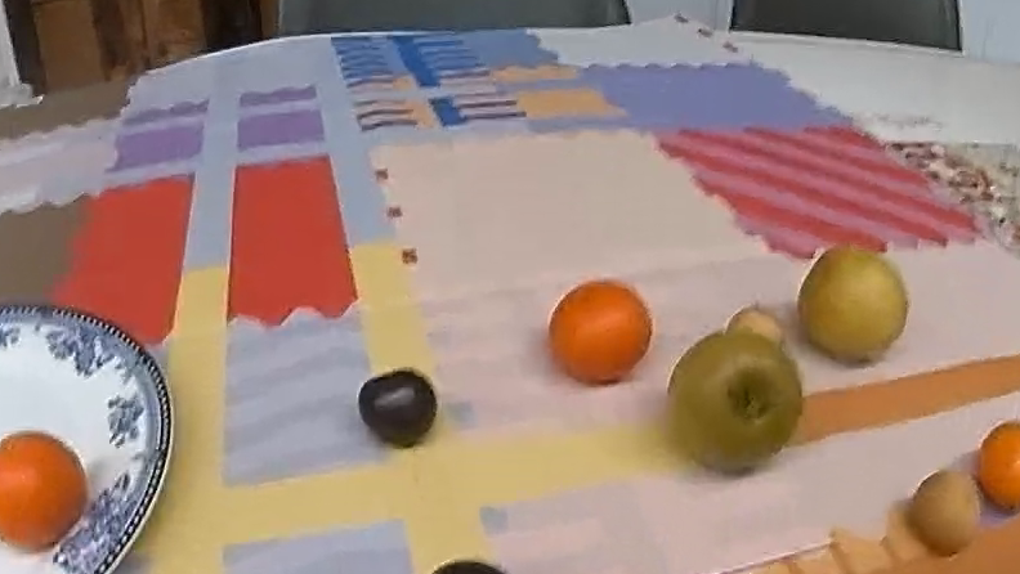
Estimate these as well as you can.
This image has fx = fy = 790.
What gripper opening do I need for the larger orange at x=603, y=328?
4.2 centimeters
The larger orange at x=603, y=328 or the green apple at x=738, y=398, farther from camera?
the larger orange
